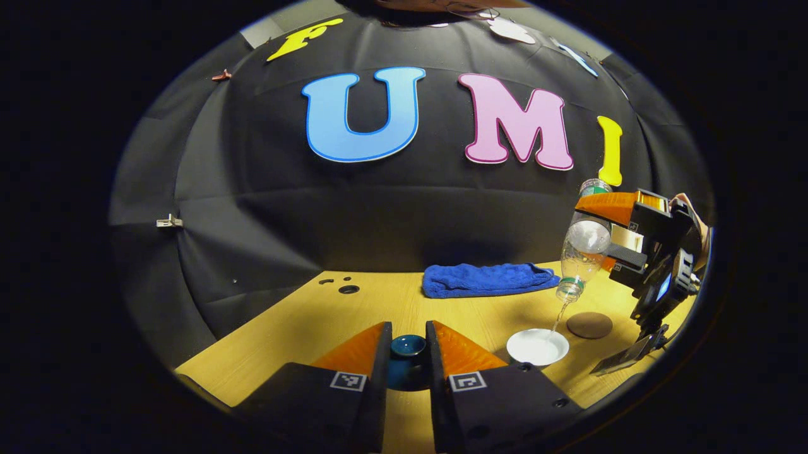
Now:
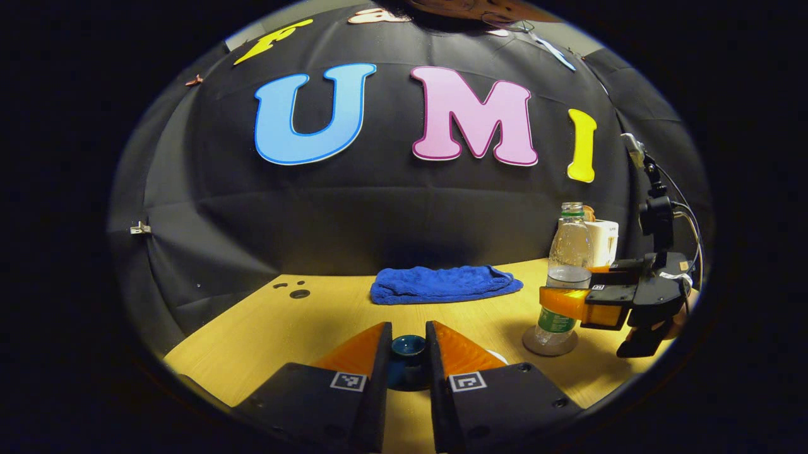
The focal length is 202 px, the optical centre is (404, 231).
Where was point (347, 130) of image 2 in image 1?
[404, 131]
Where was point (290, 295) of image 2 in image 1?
[339, 290]
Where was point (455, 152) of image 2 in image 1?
[503, 156]
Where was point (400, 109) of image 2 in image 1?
[451, 113]
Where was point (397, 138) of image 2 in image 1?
[449, 141]
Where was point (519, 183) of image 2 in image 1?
[558, 186]
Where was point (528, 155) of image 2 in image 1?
[565, 160]
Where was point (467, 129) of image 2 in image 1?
[512, 135]
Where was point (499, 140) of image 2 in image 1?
[540, 146]
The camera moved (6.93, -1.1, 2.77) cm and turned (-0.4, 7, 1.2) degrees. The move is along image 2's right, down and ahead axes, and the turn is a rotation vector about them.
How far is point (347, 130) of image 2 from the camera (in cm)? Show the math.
Same point in image 1: (404, 131)
Lens distortion: too large to triangulate
Depth by eye: about 39.8 cm
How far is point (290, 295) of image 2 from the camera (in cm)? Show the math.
Same point in image 1: (339, 290)
Lens distortion: too large to triangulate
Depth by eye: about 44.8 cm
